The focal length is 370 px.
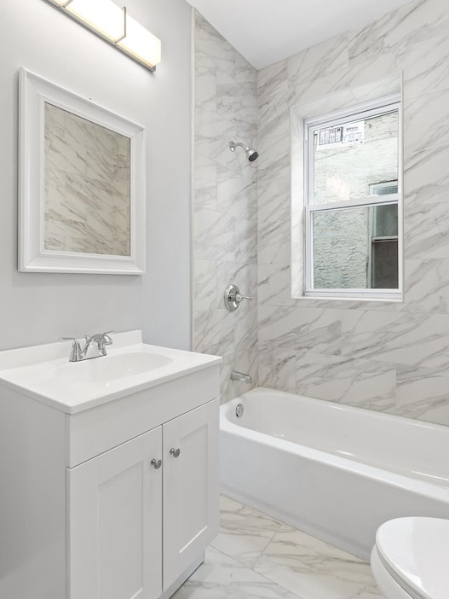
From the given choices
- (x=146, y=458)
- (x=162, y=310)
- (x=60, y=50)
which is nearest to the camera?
(x=146, y=458)

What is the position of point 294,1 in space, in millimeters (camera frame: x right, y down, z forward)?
(371, -1586, 2002)

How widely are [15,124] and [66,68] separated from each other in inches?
13.0

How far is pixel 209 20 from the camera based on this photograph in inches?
83.7

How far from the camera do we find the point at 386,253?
7.57 feet

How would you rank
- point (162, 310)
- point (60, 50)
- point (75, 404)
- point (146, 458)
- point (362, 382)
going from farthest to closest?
1. point (362, 382)
2. point (162, 310)
3. point (60, 50)
4. point (146, 458)
5. point (75, 404)

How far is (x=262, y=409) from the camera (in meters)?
2.47

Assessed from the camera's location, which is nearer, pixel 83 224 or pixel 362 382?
pixel 83 224

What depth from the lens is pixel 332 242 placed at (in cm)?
253

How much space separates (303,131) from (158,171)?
1.28 meters

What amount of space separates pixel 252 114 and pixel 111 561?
2.57 meters

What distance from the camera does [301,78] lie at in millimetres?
2402

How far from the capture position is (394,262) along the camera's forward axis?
7.47ft

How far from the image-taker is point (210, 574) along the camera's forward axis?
1.44 metres

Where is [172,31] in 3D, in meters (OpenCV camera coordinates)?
(-0.26, -1.35, 1.88)

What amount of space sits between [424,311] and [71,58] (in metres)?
2.02

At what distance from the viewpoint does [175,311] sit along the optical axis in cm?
192

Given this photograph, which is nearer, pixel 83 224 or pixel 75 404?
pixel 75 404

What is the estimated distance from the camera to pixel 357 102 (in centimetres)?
229

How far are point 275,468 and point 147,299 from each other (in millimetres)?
996

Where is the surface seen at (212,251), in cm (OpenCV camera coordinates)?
(-7, -28, 218)

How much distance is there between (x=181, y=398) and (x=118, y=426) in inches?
10.7

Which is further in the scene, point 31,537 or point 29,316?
point 29,316
